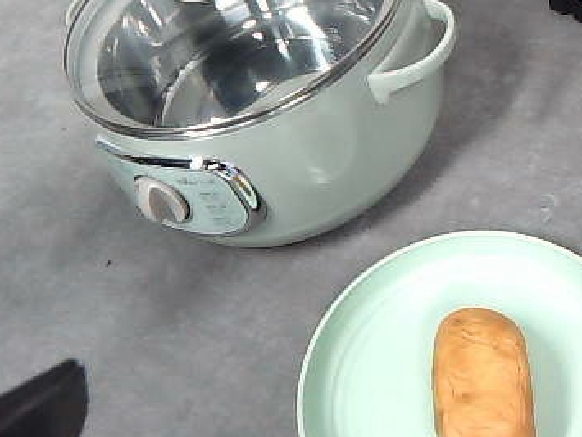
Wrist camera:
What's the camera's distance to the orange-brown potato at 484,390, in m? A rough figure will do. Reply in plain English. In camera coordinates, the orange-brown potato at 484,390 has a depth of 0.37 meters.
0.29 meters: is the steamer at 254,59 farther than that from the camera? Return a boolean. True
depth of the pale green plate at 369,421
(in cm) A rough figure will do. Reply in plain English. The z-distance from the camera to the pale green plate at 369,421 is 43 centimeters.
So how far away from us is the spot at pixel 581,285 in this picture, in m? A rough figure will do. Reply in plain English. In this image, the depth of the spot at pixel 581,285 is roughly 0.42 meters.
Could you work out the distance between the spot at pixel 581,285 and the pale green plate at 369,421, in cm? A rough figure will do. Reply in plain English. From the spot at pixel 581,285 to the pale green plate at 369,421 it is 15 centimeters.
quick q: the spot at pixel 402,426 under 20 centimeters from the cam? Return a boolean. False
